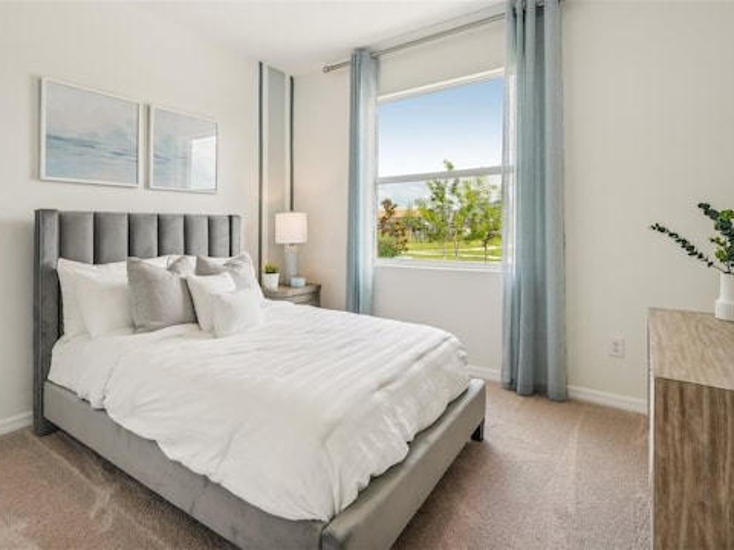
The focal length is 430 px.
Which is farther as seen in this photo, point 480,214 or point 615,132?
point 480,214

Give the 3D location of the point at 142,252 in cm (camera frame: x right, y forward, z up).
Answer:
(-150, 271, 15)

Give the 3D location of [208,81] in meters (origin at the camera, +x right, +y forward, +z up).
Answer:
(-1.31, 3.39, 1.59)

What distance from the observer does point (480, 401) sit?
2349 mm

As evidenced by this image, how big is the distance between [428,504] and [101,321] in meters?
1.82

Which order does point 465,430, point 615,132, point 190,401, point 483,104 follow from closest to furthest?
point 190,401, point 465,430, point 615,132, point 483,104

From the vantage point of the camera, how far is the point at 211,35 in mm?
3321

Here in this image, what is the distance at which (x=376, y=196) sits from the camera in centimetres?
391

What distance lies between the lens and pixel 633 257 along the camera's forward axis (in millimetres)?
2922

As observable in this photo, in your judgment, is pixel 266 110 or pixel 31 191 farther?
pixel 266 110

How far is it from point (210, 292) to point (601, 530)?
2.03m

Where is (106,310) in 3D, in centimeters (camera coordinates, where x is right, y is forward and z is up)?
(-139, 214, -19)

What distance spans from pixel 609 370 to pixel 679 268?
2.50ft

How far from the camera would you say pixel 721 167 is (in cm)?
266

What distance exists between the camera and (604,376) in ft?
9.98

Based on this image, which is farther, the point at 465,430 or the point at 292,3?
the point at 292,3

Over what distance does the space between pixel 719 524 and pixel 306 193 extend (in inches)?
145

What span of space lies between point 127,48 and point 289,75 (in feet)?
5.64

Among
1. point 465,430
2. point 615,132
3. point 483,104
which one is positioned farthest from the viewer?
point 483,104

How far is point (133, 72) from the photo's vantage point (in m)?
2.82

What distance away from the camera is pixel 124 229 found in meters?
2.59

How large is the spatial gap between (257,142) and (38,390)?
2648mm

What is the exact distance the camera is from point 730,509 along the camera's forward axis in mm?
1080
